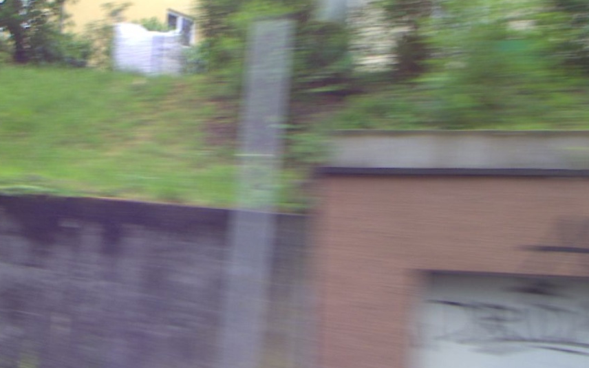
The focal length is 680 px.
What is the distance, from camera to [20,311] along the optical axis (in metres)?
6.23

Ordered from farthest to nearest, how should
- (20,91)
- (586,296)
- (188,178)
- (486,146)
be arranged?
(20,91) → (188,178) → (486,146) → (586,296)

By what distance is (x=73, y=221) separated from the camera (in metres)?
6.28

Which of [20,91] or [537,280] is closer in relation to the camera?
[537,280]

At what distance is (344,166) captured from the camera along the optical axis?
6.31 metres

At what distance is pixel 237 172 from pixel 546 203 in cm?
297

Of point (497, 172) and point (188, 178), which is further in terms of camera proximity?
point (188, 178)

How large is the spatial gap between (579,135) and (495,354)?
2.14 meters

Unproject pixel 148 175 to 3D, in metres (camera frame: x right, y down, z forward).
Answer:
(-1.60, -0.10, 7.35)

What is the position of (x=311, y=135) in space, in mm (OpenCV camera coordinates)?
(158, -504, 7879)

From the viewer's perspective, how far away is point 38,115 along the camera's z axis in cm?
930

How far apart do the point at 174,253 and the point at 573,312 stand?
328 cm

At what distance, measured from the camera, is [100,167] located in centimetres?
757

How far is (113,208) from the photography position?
626cm

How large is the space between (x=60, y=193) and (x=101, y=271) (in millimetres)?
908

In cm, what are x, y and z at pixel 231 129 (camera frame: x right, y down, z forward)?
(-79, -64, 847)

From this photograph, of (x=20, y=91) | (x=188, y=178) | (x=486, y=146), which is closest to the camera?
(x=486, y=146)

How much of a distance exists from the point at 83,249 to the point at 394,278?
2.84 m

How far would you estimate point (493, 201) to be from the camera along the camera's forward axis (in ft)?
18.7

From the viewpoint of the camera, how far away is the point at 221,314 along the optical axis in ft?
19.4

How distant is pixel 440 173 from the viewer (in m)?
5.71

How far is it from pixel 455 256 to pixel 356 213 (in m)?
0.83
